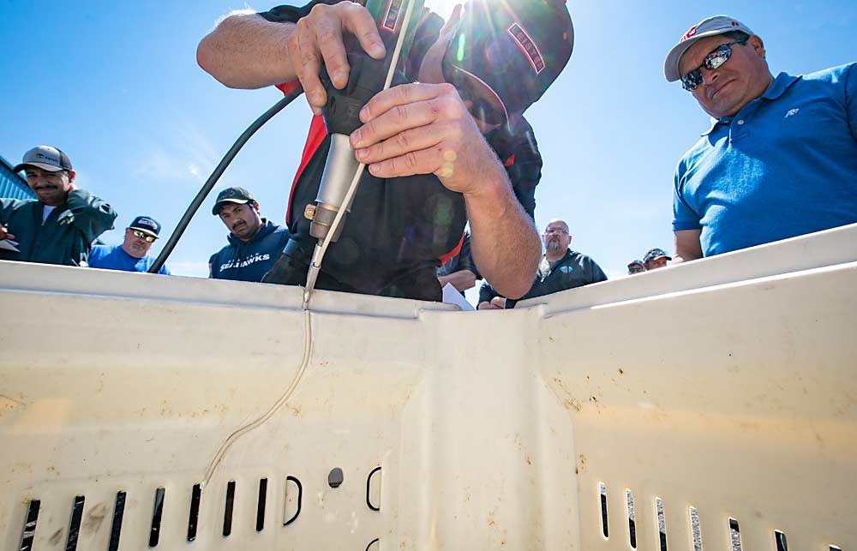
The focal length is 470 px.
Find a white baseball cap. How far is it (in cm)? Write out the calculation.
Pixel: (695, 36)
Endpoints: (663, 66), (733, 17)
Size in the image = √((733 - 663)² + (66 - 17)²) = 85 px
Actual size ≈ 20.0 cm
Distance = focal length × actual size / size in the image = 470 × 20.0 / 85 = 110.6 cm
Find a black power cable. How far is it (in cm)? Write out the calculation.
Pixel: (217, 176)
Endpoints: (148, 271), (299, 86)
Size in the image = √((299 - 148)² + (271 - 86)²) = 239 px
Actual size ≈ 32.9 cm
Distance = focal length × actual size / size in the image = 470 × 32.9 / 239 = 64.7 cm
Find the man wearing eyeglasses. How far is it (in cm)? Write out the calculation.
Pixel: (549, 270)
Endpoints: (479, 308), (584, 254)
Size in the image = √((584 - 479)² + (308 - 254)²) = 118 px
Actual size ≈ 47.3 cm
Distance = focal length × actual size / size in the image = 470 × 47.3 / 118 = 188.4 cm
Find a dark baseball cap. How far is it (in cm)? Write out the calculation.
Pixel: (44, 159)
Endpoints: (12, 169), (70, 160)
Size in the image = √((70 - 12)² + (169 - 160)²) = 59 px
Actual size ≈ 20.6 cm
Distance = focal length × actual size / size in the image = 470 × 20.6 / 59 = 164.1 cm
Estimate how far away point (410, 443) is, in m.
0.518
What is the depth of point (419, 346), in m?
0.524
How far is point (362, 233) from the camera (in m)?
0.706
